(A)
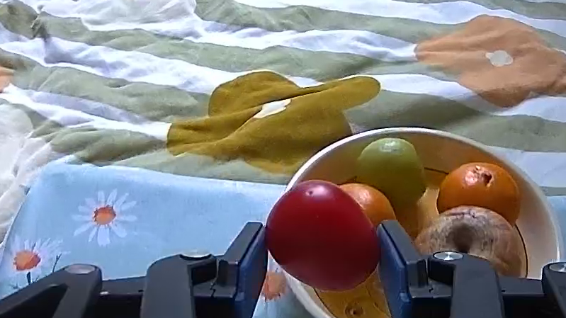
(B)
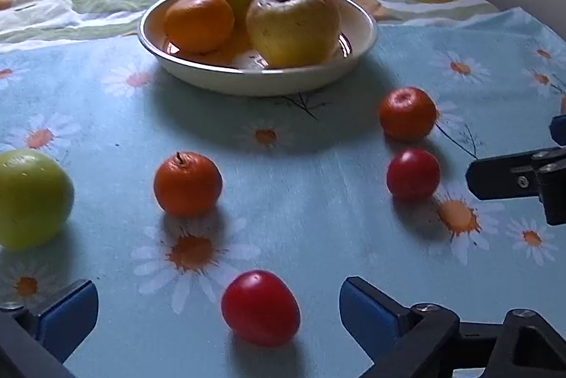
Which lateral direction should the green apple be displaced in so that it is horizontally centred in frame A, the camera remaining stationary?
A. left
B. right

A. left

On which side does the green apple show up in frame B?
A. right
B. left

B. left

